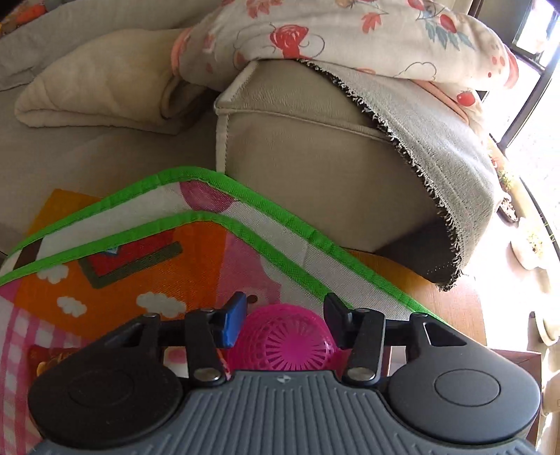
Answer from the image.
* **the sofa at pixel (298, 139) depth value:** 16 cm
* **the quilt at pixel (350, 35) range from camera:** 16 cm
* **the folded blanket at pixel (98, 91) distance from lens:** 28 cm
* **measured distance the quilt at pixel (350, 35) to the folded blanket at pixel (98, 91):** 37 cm
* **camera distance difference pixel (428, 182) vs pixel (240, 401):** 9 cm
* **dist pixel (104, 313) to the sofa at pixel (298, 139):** 19 cm
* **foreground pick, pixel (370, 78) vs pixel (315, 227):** pixel (370, 78)
